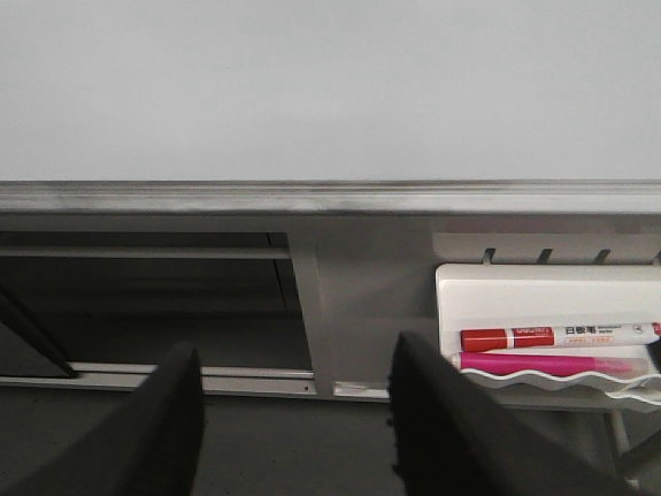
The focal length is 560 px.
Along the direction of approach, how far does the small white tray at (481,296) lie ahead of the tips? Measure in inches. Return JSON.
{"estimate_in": 11.1}

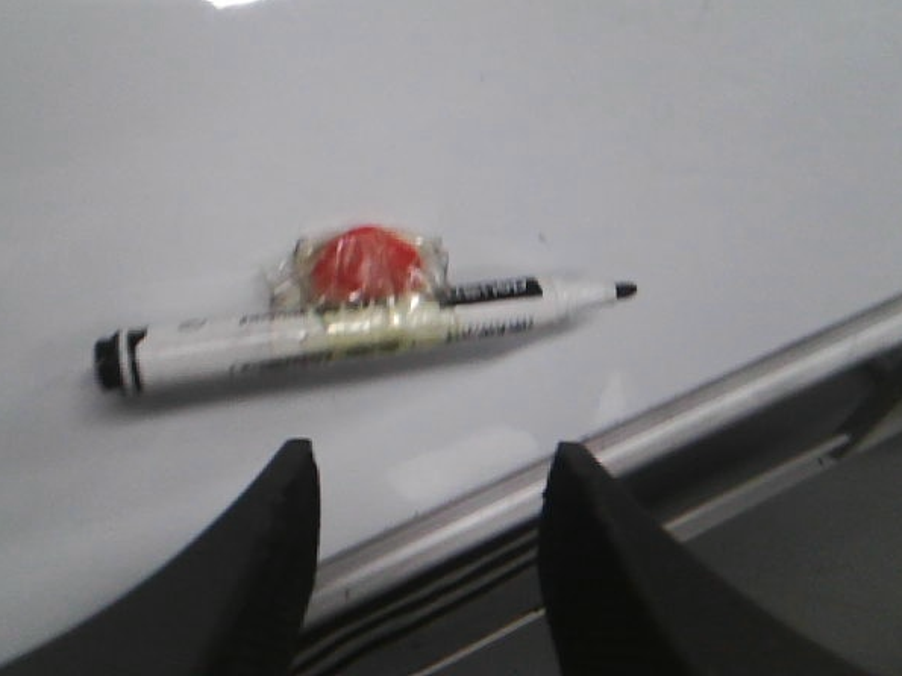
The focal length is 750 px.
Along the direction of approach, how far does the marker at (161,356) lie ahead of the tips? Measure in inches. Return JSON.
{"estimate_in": 2.4}

